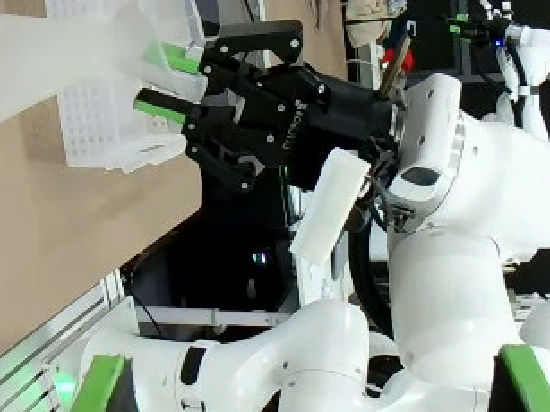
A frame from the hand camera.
Point (344, 178) and point (436, 240): which one is nearer to the camera? -> point (344, 178)
Say which is more distant from the camera: point (226, 128) or point (129, 344). -> point (129, 344)
Guess how far the flask near (17, 67) is from the lens. Use centimetres. No need to be exact. -> 44
Along the viewing direction, how far away is point (18, 2) (centimetres)? No need to be exact. -> 58
Tell me the distance between the camera and point (411, 171). Use centimetres. No need to be exact. -> 41
